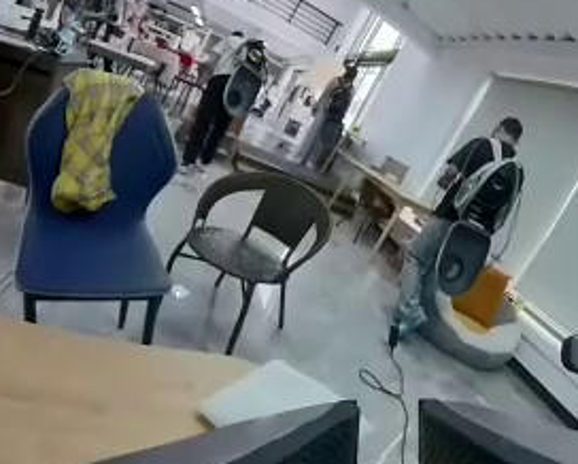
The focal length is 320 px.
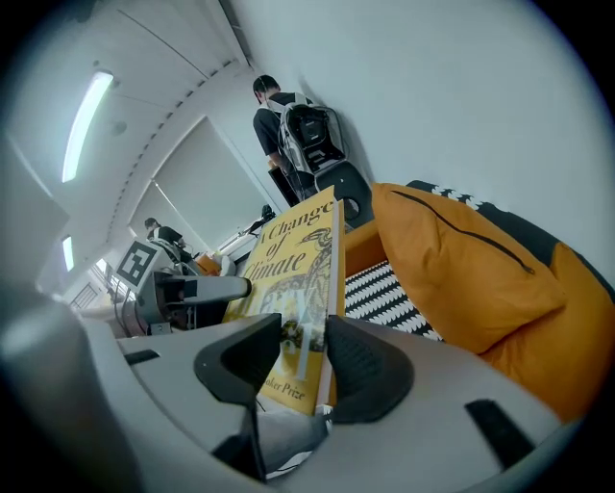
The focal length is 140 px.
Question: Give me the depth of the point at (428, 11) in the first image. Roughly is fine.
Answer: The distance between the lens and the point at (428, 11) in the first image is 3.2m.

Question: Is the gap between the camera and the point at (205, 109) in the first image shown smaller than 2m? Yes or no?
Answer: no

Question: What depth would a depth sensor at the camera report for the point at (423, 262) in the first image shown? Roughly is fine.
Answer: The camera sees the point at (423, 262) in the first image shown at a depth of 1.8m.

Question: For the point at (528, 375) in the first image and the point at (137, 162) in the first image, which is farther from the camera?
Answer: Between the point at (528, 375) in the first image and the point at (137, 162) in the first image, the object deeper in the scene is the point at (528, 375) in the first image.

